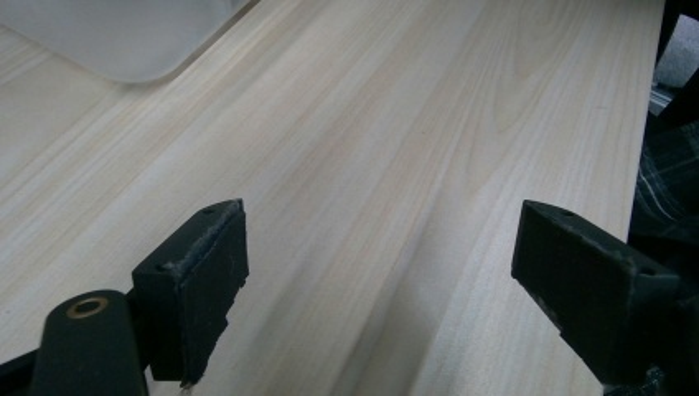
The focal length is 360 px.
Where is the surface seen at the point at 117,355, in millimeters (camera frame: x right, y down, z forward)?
(-33, 22, 50)

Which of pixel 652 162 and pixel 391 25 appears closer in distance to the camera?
pixel 391 25

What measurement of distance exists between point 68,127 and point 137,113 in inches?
1.05

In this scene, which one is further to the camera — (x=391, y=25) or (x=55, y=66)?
(x=391, y=25)

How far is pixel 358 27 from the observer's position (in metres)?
0.20

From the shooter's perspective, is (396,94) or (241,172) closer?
(241,172)

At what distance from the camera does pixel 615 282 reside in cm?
6.3

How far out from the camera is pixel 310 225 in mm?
141

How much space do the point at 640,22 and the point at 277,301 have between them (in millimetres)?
279

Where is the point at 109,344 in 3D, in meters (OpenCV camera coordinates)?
(-0.035, 0.021, 0.052)

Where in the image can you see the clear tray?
(124, 38)

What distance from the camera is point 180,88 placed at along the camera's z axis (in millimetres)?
162

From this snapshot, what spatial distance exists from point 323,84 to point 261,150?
0.156 feet

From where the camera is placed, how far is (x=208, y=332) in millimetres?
74

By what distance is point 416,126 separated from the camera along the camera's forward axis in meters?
0.17

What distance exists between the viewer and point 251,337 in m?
0.12

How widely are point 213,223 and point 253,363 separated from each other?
0.200 ft

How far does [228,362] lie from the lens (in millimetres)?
116
